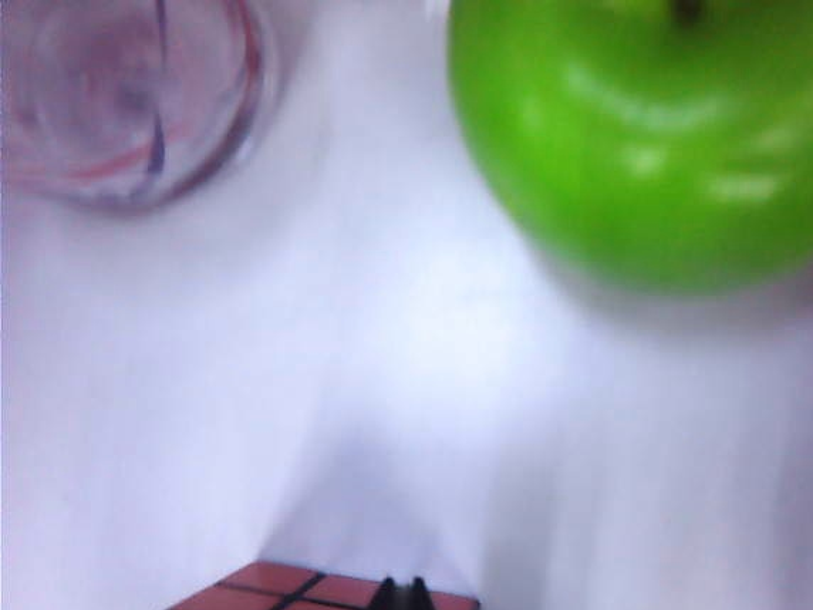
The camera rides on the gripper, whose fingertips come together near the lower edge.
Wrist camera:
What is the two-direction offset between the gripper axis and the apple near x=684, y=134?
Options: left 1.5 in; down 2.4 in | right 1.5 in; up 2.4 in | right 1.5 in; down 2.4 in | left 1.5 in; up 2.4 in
right 1.5 in; up 2.4 in
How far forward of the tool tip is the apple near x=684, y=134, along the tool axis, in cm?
2.7 cm
